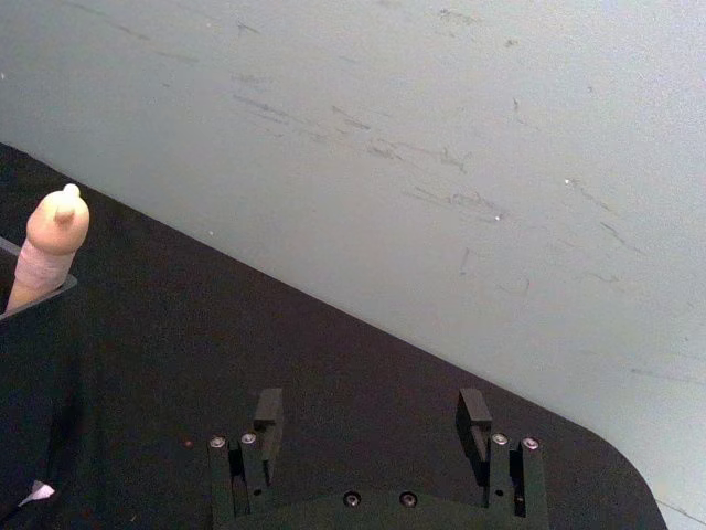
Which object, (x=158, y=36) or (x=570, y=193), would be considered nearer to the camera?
(x=570, y=193)

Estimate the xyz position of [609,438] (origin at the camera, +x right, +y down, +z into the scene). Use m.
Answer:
(0.258, 0.173, 0.430)

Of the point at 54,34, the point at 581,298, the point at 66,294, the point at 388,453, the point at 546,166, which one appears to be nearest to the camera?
the point at 66,294

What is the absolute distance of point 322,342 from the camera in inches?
15.52

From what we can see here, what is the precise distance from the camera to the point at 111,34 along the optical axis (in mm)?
425

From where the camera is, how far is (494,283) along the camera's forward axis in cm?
40.7

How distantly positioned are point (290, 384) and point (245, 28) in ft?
1.031

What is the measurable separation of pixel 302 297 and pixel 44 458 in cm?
25.6

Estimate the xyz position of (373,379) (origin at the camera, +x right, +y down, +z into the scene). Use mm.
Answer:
(20, 99, 377)

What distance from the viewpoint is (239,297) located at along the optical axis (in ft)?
1.335

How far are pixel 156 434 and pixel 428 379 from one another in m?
0.232

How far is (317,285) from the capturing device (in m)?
0.457

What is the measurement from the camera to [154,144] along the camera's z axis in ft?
1.489

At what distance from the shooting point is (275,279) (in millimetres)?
448

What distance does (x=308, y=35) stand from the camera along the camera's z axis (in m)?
0.375

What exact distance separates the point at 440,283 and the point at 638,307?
0.172 meters

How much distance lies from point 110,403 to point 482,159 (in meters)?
0.337

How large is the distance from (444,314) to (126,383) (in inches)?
11.13

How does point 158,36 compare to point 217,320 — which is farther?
point 158,36

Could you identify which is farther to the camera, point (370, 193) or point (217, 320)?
point (370, 193)

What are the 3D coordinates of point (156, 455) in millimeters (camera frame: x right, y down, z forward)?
(-120, 117, 266)

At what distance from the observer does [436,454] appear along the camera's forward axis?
1.100 feet

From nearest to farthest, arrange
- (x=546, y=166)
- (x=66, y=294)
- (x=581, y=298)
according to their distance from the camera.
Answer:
(x=66, y=294), (x=546, y=166), (x=581, y=298)
